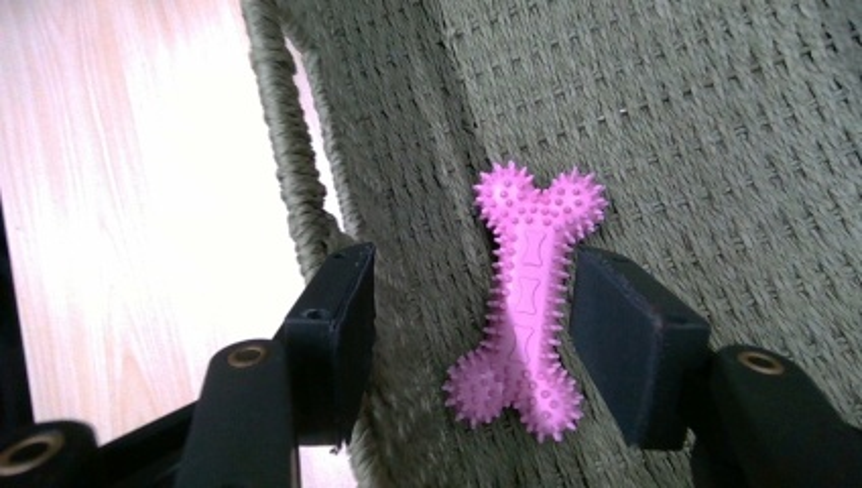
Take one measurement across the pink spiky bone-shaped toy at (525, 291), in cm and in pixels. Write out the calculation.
True size ~ 9.5 cm
Opposite edges: (512, 408), (537, 188)
Size in the image = sqrt((537 - 512)**2 + (408 - 188)**2) = 221 px
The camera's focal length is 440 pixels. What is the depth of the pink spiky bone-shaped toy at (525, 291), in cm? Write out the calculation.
Distance = focal length * true size / size in the image = 440 * 9.5 / 221 = 18.9 cm
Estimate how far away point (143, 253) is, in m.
0.263
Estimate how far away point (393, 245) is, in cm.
22.2
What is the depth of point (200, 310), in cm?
25.1
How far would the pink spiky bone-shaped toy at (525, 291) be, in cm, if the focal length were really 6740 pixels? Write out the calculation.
Distance = focal length * true size / size in the image = 6740 * 9.5 / 221 = 289.7 cm
